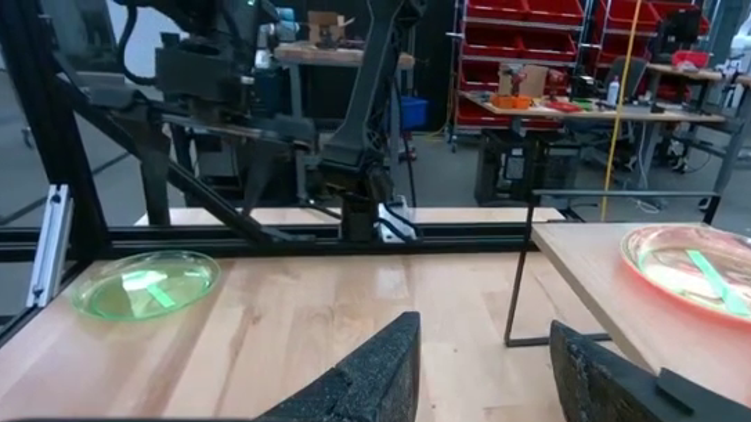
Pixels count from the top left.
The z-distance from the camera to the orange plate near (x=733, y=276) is 0.34 m.
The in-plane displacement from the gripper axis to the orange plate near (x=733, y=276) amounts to 0.22 m right and 0.08 m down.
